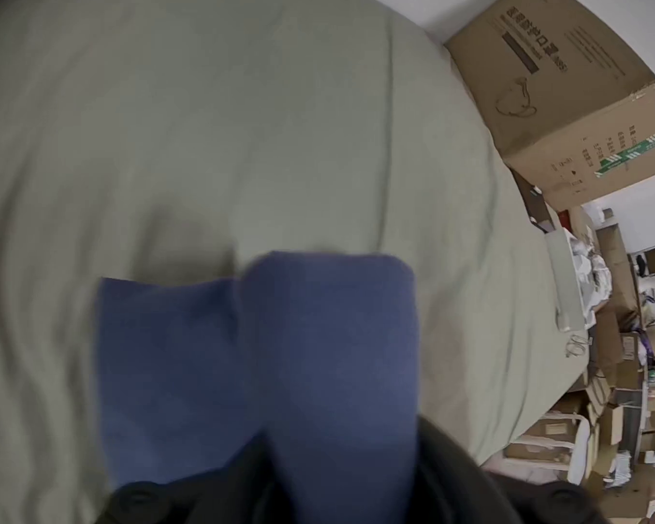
The camera is separated from the spot at pixel [555, 415] by 75 cm.
The distance between the lens and the spot at pixel [528, 176] is 62 cm.
As far as I can tell, the spot at pixel [450, 58] is 70 cm from the camera.
From the viewpoint of this photo, the spot at pixel [229, 58] is 25 cm away.
Looking through the camera, the spot at pixel [322, 241] is about 24 cm away.
Relative to the camera, the spot at pixel [197, 210] sits at a depth of 19 cm.
From the viewpoint of this photo, the spot at pixel [265, 252] is 21 cm away.
